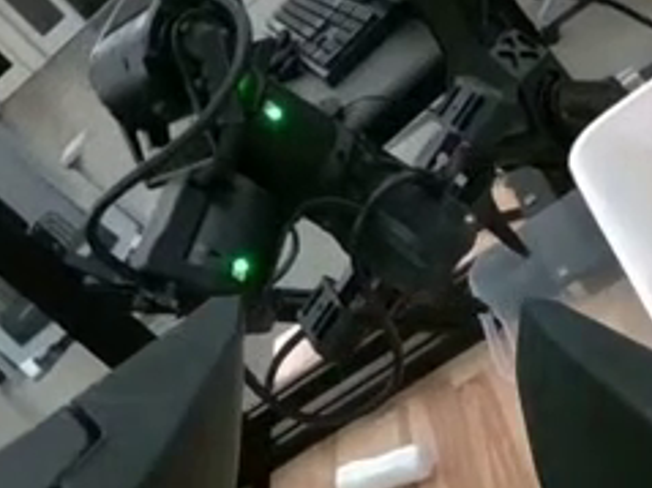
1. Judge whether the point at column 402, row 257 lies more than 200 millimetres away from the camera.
Yes.
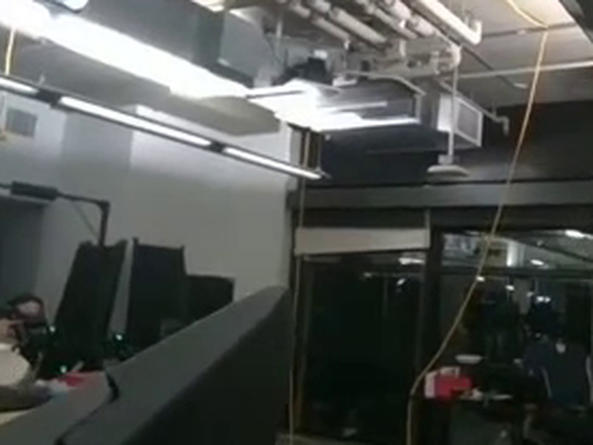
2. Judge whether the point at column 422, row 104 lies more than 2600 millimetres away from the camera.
Yes.
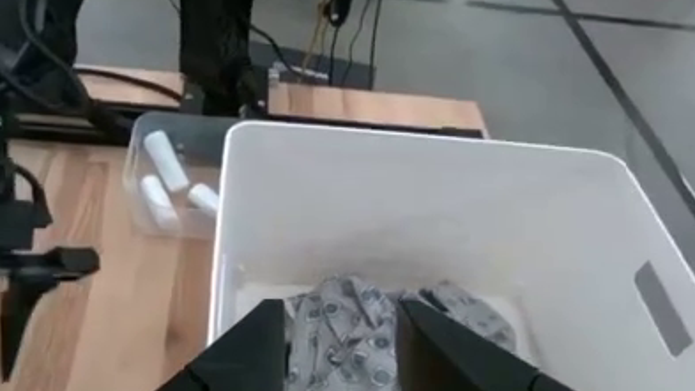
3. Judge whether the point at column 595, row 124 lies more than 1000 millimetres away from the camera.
Yes.
